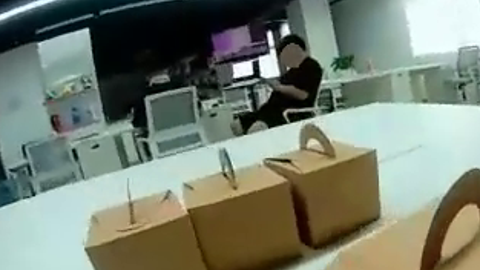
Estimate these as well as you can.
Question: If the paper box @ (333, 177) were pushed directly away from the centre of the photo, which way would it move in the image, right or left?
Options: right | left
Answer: right

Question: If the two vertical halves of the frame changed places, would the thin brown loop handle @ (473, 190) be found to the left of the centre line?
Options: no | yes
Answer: yes

